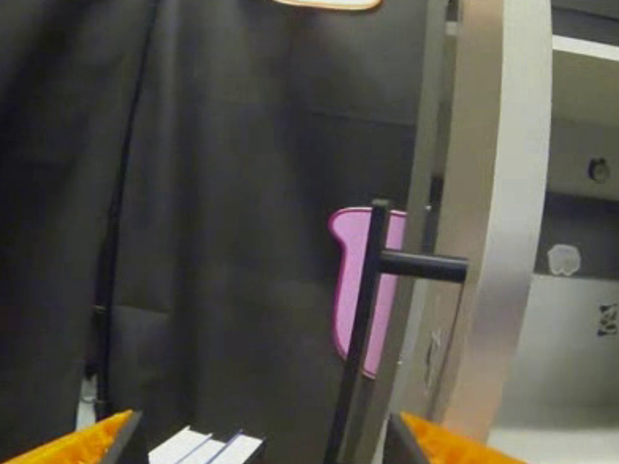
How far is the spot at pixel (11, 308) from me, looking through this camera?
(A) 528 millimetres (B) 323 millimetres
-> (A) 528 millimetres
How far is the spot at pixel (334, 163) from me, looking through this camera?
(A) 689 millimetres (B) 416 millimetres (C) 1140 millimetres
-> (A) 689 millimetres
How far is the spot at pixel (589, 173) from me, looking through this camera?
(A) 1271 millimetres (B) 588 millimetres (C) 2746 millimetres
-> (B) 588 millimetres
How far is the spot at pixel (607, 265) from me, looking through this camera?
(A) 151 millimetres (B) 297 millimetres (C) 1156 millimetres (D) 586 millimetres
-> (D) 586 millimetres
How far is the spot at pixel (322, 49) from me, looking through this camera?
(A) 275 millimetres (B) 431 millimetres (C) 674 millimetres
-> (C) 674 millimetres
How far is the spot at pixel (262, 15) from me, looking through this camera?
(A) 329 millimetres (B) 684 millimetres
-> (B) 684 millimetres
